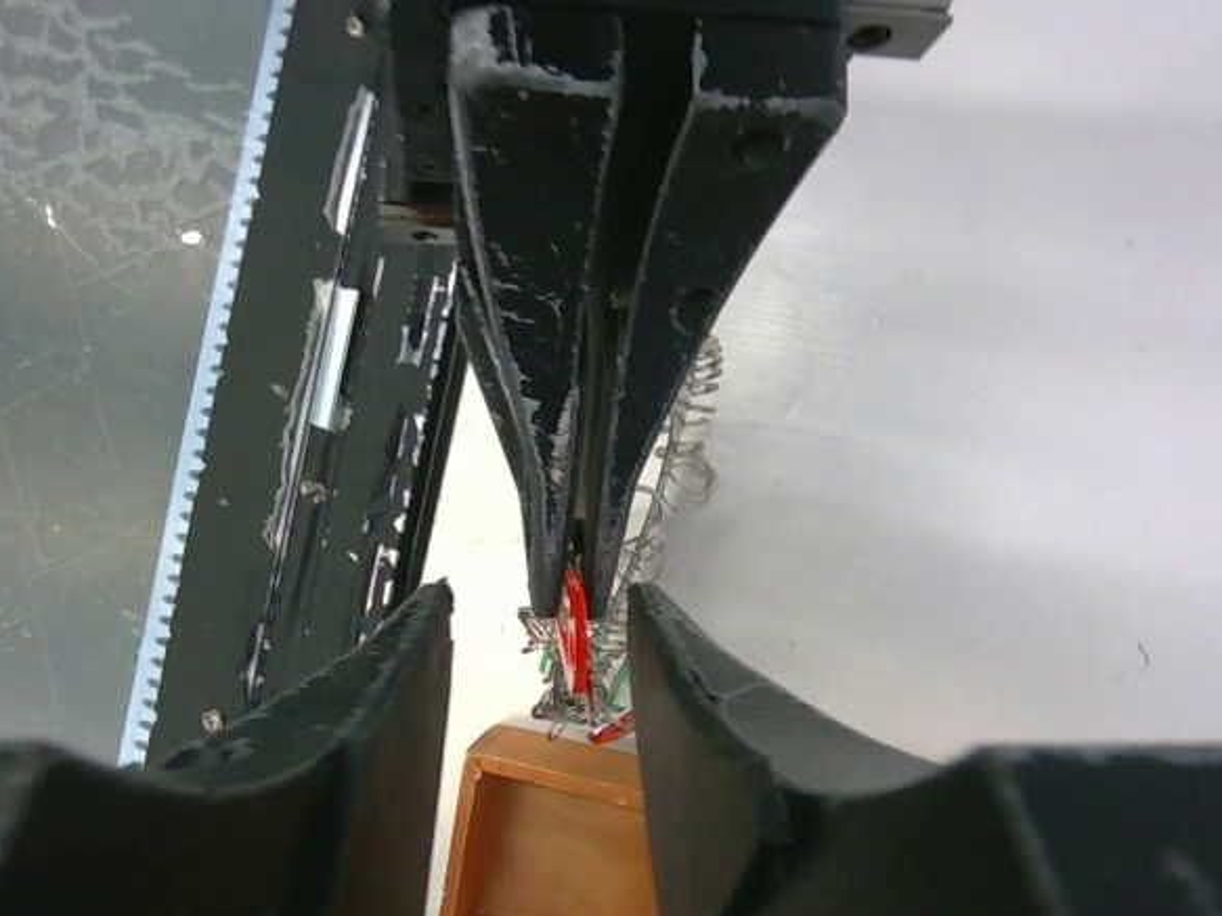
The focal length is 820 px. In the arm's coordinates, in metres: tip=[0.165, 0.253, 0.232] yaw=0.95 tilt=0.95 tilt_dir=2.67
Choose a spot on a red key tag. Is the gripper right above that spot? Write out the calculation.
Red key tag: pixel (573, 619)
Where the gripper would land: (564, 590)
Gap right in the image ≈ 0.003 m
Gap up in the image ≈ -0.005 m
Image right, in the arm's axes = (cos(yaw), sin(yaw)) = (cos(0.95), sin(0.95)) = (0.582, 0.813)
Image up, in the arm's axes = (-sin(yaw), cos(yaw)) = (-0.813, 0.582)
Move = gap right × image right + gap up × image up = 0.003 × (0.582, 0.813) + (-0.005) × (-0.813, 0.582) = (0.006, 0.000) m
Goal = tip + move = (0.165, 0.253) + (0.006, 0.000) = (0.171, 0.253) m
Distance to move = √(0.006² + 0.000²) = 0.006 m
Lined up (within 0.02 m)? 0.006 < 0.02, so yes
